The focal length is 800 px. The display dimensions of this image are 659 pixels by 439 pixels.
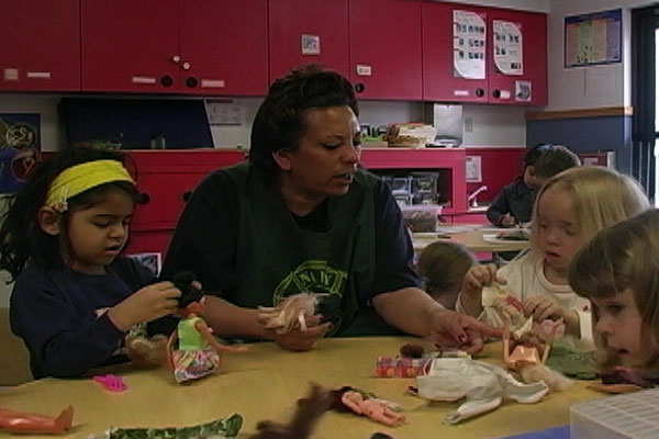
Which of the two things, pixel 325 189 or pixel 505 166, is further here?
pixel 505 166

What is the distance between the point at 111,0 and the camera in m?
4.23

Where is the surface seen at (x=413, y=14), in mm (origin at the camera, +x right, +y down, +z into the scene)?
(581, -1417, 5523)

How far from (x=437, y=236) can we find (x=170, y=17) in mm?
1979

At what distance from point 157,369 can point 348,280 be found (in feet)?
1.74

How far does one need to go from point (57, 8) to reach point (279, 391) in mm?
3392

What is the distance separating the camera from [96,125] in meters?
4.37

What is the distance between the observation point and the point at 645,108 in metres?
5.77

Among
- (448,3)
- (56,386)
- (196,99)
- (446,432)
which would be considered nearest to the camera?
(446,432)

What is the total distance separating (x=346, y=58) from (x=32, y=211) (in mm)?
3832

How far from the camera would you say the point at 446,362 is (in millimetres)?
1213

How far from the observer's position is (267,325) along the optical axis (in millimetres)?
1488

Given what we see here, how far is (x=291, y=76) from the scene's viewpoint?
1.88m

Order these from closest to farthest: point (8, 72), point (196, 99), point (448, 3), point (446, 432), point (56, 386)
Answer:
point (446, 432)
point (56, 386)
point (8, 72)
point (196, 99)
point (448, 3)

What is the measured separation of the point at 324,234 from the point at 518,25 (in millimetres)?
4814

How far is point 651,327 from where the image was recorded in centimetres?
115

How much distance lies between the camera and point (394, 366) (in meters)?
1.33

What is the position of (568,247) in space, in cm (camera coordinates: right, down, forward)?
(55, 6, 185)

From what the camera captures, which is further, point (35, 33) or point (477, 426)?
point (35, 33)

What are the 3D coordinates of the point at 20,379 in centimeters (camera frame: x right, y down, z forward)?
(-66, 34, 170)

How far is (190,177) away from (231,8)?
1112 mm

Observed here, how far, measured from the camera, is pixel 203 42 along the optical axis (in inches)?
180

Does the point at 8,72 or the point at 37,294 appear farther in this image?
the point at 8,72
